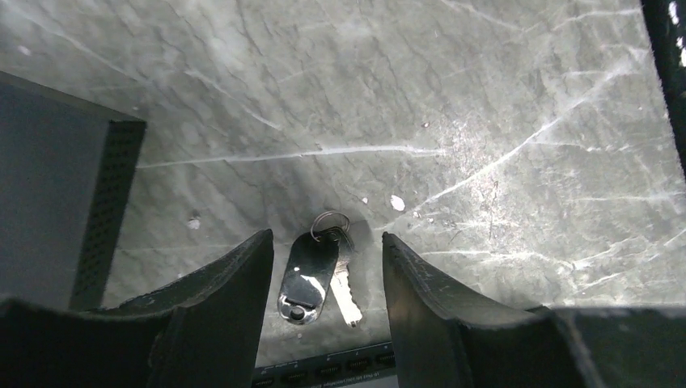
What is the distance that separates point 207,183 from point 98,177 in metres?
0.04

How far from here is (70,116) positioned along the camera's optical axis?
12.6 cm

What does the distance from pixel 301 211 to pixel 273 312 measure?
53 mm

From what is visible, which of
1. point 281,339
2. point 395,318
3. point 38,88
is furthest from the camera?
point 281,339

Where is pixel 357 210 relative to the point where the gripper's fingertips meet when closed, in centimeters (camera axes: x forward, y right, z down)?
(1.5, 1.3, -1.1)

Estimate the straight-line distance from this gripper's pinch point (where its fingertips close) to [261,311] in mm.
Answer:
40

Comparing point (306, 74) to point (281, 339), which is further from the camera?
point (281, 339)

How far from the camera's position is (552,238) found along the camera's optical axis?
0.17 metres

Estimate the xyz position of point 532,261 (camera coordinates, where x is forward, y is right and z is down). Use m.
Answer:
(0.173, 0.095, 0.033)

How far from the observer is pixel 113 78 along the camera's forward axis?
5.83 inches

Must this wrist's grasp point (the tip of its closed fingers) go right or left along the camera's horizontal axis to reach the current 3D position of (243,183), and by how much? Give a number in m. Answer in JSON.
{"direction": "left", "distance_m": 0.039}

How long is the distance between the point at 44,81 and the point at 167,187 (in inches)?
2.60

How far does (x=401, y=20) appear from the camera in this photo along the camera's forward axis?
0.15m

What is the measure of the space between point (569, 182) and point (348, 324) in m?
0.13

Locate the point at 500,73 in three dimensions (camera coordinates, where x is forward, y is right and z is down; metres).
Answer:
(0.156, 0.071, -0.055)

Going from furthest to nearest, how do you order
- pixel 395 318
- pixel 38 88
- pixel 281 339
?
pixel 281 339, pixel 38 88, pixel 395 318

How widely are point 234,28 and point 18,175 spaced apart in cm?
10.0

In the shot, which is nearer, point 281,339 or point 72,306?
point 72,306

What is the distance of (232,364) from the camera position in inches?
3.69

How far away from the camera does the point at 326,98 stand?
0.15 metres

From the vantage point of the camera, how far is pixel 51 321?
0.128 feet

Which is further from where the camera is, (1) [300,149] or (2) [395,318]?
(1) [300,149]

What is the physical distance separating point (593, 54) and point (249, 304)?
18.0 centimetres

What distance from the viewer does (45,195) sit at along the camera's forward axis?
0.13m

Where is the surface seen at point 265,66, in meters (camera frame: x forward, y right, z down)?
(0.150, -0.033, -0.056)

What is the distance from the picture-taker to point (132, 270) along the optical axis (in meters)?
0.16

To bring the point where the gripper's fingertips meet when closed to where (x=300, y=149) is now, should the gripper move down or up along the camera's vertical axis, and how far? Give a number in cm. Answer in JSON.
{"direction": "up", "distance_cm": 3.8}
